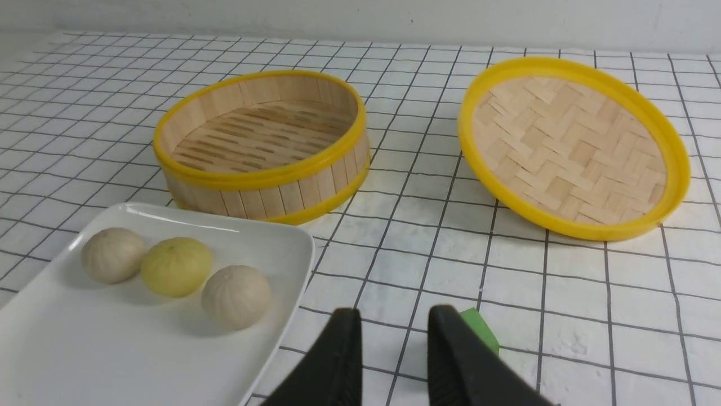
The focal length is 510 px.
Prompt: Could you estimate how far the spot at <494, 99> is from the camera?
[a] 24.8 cm
[b] 112.6 cm
[c] 52.9 cm
Response: [c]

Prompt: In terms of distance to the camera, which is greater: the spot at <635, 57> or the spot at <307, 322>?
[a] the spot at <635, 57>
[b] the spot at <307, 322>
Response: [a]

Prompt: What is the depth value of the spot at <22, 148>?
[a] 40.0 cm
[b] 195.0 cm
[c] 115.0 cm
[d] 67.8 cm
Response: [d]

Prompt: Is the spot at <444, 104> at less than 30 cm from the camera?
[a] Yes
[b] No
Response: [b]

Prompt: Camera-to-spot at <32, 188> range?
[a] 34.9 cm
[b] 59.8 cm
Response: [b]

Prompt: What distance separates the spot at <602, 375> from the camera?
[a] 35.1 cm
[b] 16.7 cm
[c] 73.8 cm
Response: [a]

Prompt: How far do you reckon the spot at <494, 99> is from the spot at <307, 322>?
[a] 29.7 cm
[b] 107.9 cm
[c] 56.6 cm
[d] 15.6 cm
Response: [a]

